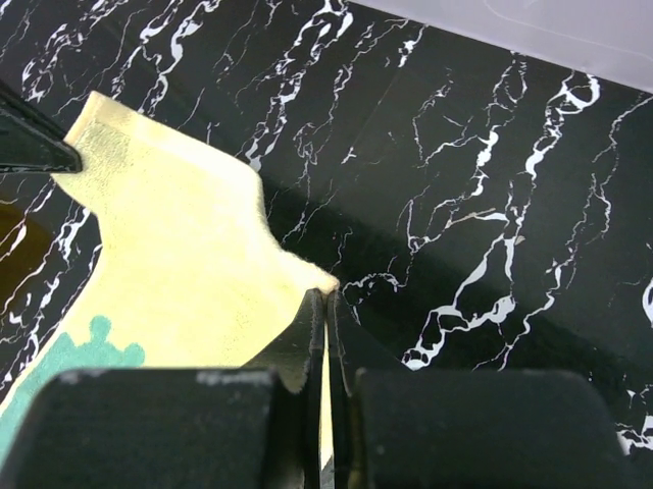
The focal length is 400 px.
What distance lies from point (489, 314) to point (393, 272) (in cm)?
7.0

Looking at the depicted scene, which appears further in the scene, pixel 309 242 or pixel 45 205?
pixel 45 205

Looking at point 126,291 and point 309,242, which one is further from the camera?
point 126,291

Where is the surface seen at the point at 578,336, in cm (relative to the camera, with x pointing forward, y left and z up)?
(24.9, -15.6, -5.5)

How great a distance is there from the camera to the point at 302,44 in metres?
0.354

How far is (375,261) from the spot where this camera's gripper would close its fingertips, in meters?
0.146

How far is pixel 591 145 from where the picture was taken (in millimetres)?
276

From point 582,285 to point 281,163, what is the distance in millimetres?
236

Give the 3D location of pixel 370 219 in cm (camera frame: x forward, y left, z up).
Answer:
(30.0, -3.0, 2.2)

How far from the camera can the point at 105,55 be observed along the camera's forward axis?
0.409 meters

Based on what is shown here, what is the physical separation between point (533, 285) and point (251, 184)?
0.192 metres

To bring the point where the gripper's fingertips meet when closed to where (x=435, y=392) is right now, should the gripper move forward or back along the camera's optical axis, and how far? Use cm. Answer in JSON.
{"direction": "back", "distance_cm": 11.6}

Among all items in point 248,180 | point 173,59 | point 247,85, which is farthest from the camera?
point 173,59

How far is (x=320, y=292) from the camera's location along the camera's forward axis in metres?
0.144

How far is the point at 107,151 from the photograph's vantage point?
0.764 feet

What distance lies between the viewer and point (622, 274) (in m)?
0.252

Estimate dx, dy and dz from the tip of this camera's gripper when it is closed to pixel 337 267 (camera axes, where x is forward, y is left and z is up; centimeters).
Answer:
(14.7, -0.7, 0.6)

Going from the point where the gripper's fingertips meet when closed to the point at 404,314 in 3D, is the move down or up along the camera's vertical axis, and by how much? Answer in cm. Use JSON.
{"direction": "down", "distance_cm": 2.6}

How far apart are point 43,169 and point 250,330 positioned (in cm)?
16.0

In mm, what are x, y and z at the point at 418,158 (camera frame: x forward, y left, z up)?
(303, -67, 69)

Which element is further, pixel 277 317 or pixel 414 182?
pixel 414 182

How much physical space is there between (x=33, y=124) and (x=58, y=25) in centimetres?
32.3

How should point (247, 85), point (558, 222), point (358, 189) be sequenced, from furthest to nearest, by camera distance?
point (247, 85), point (358, 189), point (558, 222)

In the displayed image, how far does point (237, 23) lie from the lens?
378 mm

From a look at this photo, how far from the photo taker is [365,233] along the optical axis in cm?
29.8

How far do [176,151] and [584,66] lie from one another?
0.957 feet

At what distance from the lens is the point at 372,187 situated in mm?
306
